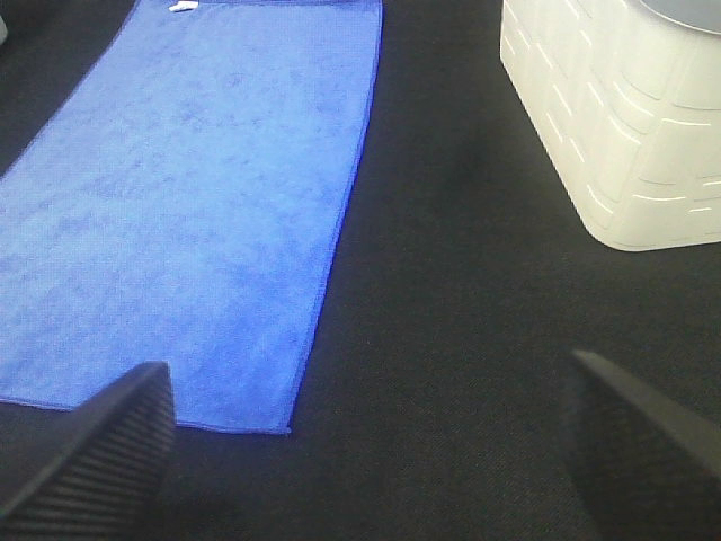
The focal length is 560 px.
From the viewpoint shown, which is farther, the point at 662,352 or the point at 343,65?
the point at 343,65

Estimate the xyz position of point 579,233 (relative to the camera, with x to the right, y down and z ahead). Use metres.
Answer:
(0.181, -0.014, 0.468)

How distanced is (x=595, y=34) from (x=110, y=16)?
0.599 meters

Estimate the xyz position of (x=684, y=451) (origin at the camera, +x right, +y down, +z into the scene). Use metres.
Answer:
(0.045, 0.028, 0.079)

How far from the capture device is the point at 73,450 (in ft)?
0.271

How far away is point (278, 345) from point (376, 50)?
15.34 inches

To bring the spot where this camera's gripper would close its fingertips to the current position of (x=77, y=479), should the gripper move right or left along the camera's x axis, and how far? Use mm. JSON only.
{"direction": "left", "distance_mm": 41}

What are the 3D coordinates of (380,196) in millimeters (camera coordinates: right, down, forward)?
(17, -49, 505)

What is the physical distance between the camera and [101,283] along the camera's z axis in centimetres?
45.7

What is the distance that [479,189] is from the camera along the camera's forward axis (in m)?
0.505

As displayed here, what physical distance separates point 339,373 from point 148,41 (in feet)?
1.643

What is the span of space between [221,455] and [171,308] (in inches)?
5.02

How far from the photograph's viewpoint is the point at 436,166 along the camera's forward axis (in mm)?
526

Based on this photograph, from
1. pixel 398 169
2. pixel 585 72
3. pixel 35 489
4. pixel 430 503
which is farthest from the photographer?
pixel 398 169

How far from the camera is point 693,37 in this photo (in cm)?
30.9

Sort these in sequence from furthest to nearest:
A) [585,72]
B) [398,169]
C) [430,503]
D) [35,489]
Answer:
[398,169] → [585,72] → [430,503] → [35,489]

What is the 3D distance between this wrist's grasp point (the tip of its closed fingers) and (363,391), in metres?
0.276

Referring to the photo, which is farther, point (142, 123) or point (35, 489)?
point (142, 123)

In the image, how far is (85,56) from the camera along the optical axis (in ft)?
2.180

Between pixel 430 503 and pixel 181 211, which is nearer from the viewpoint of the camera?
pixel 430 503

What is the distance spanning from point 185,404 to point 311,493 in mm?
108

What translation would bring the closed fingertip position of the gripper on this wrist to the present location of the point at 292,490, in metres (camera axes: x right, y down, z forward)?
(-0.042, 0.117, 0.230)

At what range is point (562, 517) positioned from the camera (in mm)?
334

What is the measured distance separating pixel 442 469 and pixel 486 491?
0.094 ft

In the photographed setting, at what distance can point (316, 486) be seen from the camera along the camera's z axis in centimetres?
35.2

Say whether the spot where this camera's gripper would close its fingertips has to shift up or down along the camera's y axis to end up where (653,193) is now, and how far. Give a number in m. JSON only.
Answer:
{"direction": "up", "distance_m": 0.072}

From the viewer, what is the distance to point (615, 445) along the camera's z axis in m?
0.097
